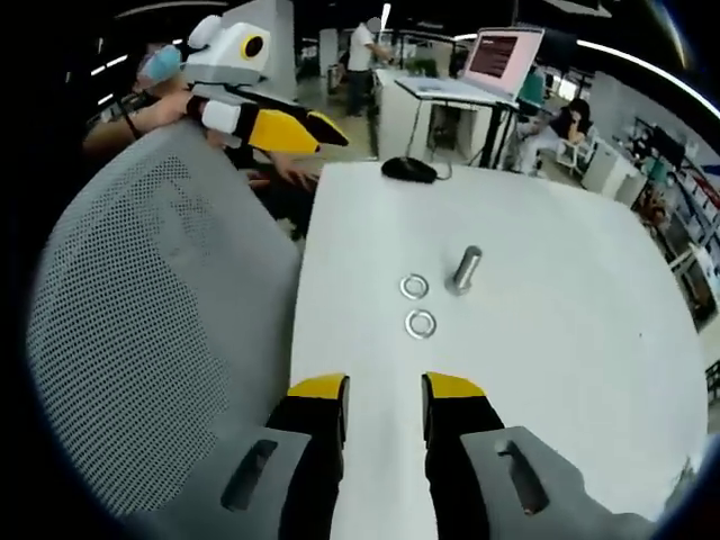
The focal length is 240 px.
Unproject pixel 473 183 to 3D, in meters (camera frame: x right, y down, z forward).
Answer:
(0.207, -0.182, 0.456)

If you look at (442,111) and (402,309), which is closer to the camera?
(402,309)

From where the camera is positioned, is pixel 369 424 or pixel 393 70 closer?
pixel 369 424

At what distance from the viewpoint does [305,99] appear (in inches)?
150.55

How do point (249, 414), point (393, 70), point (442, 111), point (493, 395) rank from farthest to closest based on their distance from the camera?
point (393, 70)
point (442, 111)
point (493, 395)
point (249, 414)

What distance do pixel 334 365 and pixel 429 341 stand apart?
0.338ft

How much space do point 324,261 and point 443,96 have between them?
1.449ft

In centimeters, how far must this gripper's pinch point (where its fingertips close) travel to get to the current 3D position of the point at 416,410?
11.1

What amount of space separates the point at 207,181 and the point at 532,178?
704 mm

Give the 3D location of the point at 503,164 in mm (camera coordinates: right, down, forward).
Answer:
(1193, -977, 1847)

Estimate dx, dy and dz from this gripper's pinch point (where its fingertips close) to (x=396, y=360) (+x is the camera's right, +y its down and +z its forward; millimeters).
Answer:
(10, 39, 104)

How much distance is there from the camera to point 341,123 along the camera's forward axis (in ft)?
9.65

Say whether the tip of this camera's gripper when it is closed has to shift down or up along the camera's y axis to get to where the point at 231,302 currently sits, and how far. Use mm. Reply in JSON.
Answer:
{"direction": "up", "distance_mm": 24}

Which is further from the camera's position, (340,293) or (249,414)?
(340,293)

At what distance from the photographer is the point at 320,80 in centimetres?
352.1

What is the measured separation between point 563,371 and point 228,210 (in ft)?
1.42

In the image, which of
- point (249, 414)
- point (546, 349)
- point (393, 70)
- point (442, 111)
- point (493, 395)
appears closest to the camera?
point (249, 414)

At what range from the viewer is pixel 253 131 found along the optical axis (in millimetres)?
131

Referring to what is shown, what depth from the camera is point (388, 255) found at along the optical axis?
0.32 metres

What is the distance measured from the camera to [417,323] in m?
0.26

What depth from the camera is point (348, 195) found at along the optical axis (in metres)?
0.41

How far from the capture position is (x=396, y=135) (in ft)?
6.30

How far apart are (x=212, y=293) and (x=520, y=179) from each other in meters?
0.66

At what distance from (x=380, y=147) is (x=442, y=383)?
7.547 ft

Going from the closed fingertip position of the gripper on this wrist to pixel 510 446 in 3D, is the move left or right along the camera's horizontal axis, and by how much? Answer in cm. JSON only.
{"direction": "right", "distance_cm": 2.7}

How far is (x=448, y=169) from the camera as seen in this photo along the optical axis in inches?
19.28

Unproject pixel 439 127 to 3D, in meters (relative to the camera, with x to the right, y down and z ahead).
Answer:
(0.681, -1.522, 2.175)
